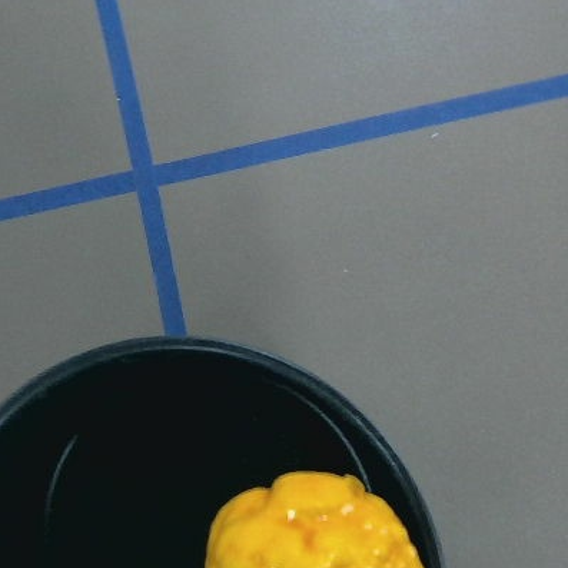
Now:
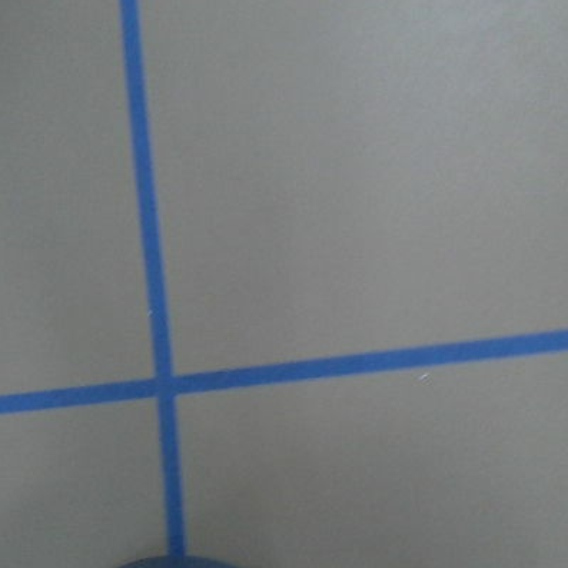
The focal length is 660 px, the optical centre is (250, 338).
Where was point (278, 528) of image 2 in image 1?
[282, 318]
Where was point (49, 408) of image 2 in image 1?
[16, 215]
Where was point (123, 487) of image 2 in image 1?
[107, 293]
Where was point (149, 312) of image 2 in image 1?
[121, 98]
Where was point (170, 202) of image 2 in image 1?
out of view
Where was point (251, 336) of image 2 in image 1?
[236, 114]
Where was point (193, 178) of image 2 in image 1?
out of view
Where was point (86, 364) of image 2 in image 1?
[54, 162]
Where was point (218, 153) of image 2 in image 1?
out of view
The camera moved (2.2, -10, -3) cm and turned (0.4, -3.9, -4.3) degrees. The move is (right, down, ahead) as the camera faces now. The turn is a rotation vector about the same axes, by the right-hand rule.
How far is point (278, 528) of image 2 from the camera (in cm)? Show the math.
Match in image 1: (282, 318)
Lens distortion: small
With the camera's turn undone = (282, 318) rotated by (-0.4, 3.9, 4.3) degrees = (328, 327)
Parallax in y = 327 - 528 = -201 px
Pixels from centre = 327 - 338 = -11 px
Depth = (focal length * move down - pixels from centre * move ahead) / parallax = (660 * (-10) - (-11) * (-3)) / (-201) = (-6600 - 33) / (-201) = -6633 / (-201) = 33.0 cm
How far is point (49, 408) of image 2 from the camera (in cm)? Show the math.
Match in image 1: (16, 215)
Lens distortion: small
With the camera's turn undone = (16, 215) rotated by (-0.4, 3.9, 4.3) degrees = (75, 207)
Parallax in y = 207 - 408 = -201 px
Pixels from centre = 207 - 338 = -131 px
Depth = (focal length * move down - pixels from centre * move ahead) / parallax = (660 * (-10) - (-131) * (-3)) / (-201) = (-6600 - 393) / (-201) = -6993 / (-201) = 34.8 cm
